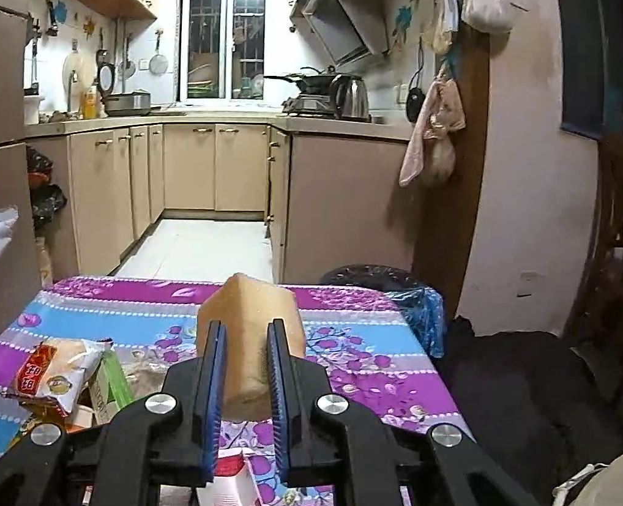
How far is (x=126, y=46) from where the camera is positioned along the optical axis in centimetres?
254.6

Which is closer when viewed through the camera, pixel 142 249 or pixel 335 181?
pixel 335 181

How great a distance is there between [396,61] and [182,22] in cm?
213.8

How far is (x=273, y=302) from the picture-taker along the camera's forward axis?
0.449ft

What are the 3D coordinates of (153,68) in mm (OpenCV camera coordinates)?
(-1280, -1555, 2683)

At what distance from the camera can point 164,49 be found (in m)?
2.653

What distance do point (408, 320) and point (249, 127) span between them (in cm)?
208.3

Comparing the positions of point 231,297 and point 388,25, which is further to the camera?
point 388,25

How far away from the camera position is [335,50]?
219.9 centimetres

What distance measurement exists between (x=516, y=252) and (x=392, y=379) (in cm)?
100.7

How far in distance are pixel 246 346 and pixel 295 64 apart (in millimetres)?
3251

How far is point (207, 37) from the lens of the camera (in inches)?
110.30

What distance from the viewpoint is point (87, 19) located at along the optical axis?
1958 mm

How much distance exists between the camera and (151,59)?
2.652m

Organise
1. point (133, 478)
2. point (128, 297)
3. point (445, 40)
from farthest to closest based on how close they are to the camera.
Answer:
point (445, 40)
point (128, 297)
point (133, 478)

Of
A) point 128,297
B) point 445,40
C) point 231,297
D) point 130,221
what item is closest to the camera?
point 231,297

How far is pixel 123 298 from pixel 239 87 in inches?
115.57

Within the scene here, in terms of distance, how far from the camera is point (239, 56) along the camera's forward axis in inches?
115.44

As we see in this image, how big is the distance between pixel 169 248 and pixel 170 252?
0.186 ft

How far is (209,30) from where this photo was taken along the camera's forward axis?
9.119 feet

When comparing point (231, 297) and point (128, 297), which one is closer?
point (231, 297)

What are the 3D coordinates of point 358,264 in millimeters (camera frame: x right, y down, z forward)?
(183, 43, 1447)

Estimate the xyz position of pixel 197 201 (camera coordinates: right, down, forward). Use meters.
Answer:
(-0.881, -0.399, 2.813)
